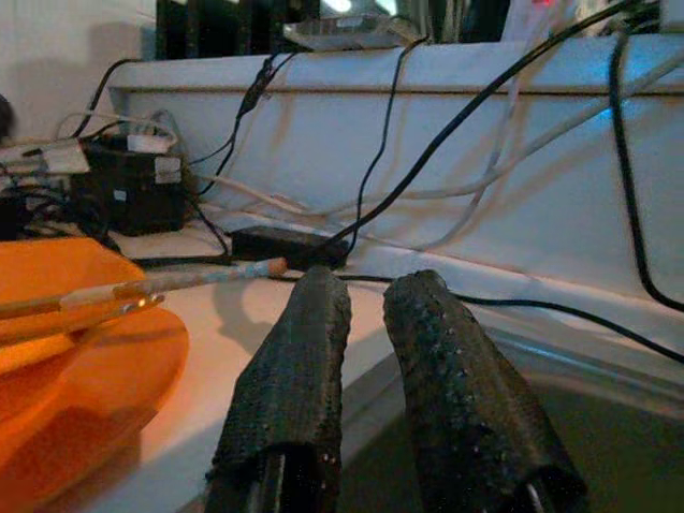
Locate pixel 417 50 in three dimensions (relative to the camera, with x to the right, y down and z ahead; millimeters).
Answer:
(71, -196, 405)

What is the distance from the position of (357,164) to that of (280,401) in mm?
425

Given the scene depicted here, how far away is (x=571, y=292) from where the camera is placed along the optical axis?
37.5 cm

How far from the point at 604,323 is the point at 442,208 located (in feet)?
0.57

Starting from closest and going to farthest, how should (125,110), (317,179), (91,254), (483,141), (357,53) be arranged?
(91,254)
(483,141)
(357,53)
(317,179)
(125,110)

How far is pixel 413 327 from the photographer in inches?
3.14

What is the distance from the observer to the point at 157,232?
0.59m

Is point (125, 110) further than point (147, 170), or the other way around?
point (125, 110)

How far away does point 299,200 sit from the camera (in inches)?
20.84

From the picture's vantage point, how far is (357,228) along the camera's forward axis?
0.42 m

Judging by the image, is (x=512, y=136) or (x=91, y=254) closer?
(x=91, y=254)

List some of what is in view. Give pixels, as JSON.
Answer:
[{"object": "orange bowl", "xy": [48, 280]}]

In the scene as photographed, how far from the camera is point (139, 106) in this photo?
2.309 ft

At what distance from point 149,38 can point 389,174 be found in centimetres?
57.3

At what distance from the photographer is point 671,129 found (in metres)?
0.31

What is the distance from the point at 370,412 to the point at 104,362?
15.0 centimetres

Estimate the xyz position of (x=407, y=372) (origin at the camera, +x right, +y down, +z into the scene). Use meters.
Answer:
(0.011, 0.021, 0.076)

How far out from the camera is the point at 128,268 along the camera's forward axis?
0.26 meters
